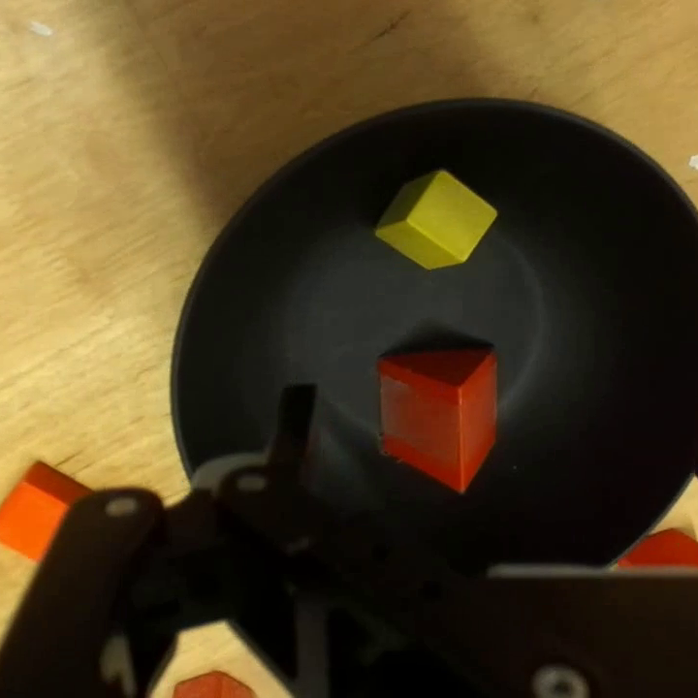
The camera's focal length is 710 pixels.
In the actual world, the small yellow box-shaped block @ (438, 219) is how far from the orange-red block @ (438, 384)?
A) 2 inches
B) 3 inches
A
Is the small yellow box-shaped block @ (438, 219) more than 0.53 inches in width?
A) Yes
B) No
A
